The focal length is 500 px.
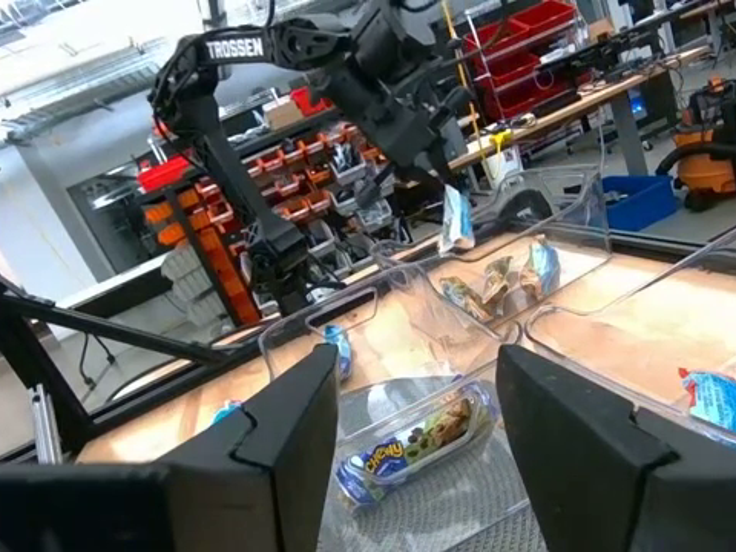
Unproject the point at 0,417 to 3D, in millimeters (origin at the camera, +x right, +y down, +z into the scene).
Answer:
(-2497, 965, 3336)

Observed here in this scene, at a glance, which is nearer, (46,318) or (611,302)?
(611,302)

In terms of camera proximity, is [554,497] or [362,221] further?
[362,221]

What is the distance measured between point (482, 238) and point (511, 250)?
88 millimetres

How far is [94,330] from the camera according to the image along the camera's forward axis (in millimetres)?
692

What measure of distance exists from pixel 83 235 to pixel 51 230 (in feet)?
0.94

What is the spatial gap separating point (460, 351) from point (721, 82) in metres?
2.65

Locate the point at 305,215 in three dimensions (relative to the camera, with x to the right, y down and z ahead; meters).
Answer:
(-0.292, -0.284, 2.336)

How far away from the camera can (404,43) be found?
50.9cm

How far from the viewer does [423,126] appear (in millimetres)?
537

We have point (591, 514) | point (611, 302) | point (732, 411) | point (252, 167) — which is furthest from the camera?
point (252, 167)

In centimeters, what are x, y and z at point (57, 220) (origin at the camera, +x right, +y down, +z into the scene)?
(-303.7, -54.7, 482.5)

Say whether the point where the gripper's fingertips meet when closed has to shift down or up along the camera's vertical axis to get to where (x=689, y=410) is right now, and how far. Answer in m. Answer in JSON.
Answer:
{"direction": "down", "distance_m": 0.061}

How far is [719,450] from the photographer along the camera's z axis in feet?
0.20

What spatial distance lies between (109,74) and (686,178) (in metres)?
4.73

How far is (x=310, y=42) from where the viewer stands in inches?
21.31

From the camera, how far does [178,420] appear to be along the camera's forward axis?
2.152 ft

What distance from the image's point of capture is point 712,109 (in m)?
2.39

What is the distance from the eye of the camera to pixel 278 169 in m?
2.27

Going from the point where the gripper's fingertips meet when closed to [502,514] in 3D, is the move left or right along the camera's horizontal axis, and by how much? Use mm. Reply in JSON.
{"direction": "right", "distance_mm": 71}

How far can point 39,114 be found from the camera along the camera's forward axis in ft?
15.12

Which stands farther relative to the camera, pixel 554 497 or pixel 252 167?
pixel 252 167

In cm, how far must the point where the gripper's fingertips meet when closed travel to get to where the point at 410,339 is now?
49.1

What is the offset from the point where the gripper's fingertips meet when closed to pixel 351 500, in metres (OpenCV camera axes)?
(-0.023, 0.147, 0.254)

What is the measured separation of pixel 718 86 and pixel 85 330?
282.9 cm

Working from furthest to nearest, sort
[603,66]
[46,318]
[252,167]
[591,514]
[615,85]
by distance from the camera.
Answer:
[603,66] > [615,85] > [252,167] > [46,318] > [591,514]

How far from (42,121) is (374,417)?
5465 mm
